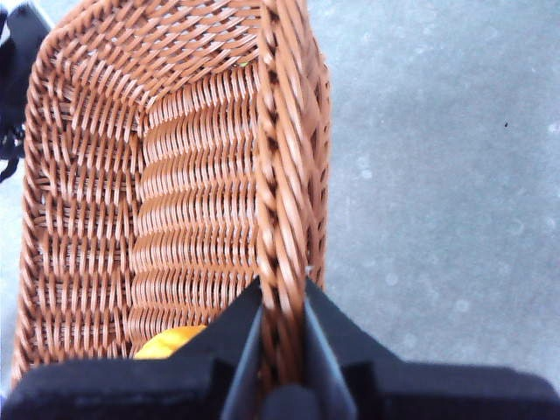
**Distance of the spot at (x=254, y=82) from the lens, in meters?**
0.231 m.

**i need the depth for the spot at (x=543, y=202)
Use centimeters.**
34.1 cm.

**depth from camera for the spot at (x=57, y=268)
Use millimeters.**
239 mm.

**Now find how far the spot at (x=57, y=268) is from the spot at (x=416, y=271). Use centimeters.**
28.2 cm.

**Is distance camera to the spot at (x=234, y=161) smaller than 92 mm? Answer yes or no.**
No.

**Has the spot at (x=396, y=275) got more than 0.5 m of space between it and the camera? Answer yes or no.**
No.

